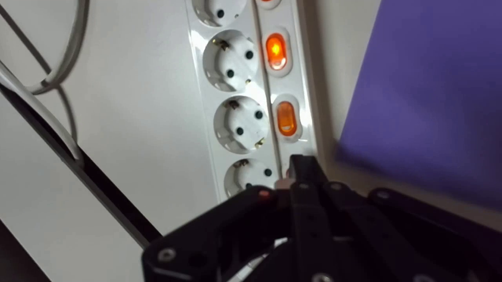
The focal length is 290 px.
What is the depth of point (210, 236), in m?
0.094
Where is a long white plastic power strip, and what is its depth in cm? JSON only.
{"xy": [246, 37], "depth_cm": 18.1}
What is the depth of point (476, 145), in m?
0.183
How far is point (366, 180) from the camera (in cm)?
20.9
